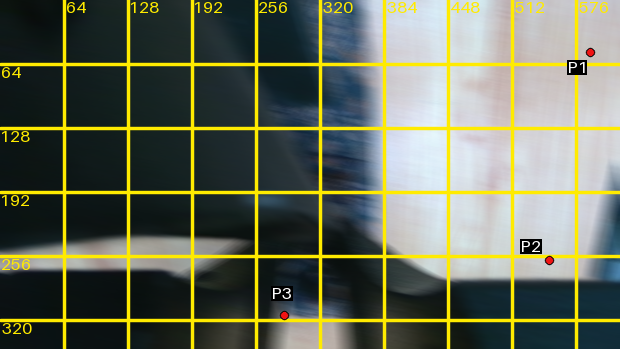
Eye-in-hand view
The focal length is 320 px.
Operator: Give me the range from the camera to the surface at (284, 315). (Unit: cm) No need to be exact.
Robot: 18
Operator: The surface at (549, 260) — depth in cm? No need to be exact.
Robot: 17
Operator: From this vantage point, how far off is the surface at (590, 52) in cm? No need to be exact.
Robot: 14
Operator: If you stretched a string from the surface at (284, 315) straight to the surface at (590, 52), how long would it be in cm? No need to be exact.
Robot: 20
